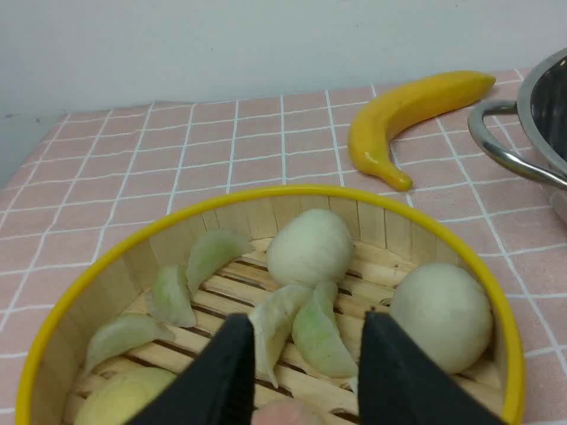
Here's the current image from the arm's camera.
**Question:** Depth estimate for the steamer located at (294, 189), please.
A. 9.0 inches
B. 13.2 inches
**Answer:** B.

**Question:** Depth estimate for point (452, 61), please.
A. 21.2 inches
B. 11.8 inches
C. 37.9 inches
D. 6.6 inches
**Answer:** A.

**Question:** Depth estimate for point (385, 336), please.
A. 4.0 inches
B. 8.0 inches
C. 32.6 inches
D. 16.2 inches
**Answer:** A.

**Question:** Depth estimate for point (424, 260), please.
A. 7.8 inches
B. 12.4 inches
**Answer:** B.

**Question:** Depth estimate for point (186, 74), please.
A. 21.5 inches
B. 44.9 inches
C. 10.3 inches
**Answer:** A.

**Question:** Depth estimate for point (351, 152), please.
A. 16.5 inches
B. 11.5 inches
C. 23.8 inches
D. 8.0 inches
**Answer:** A.

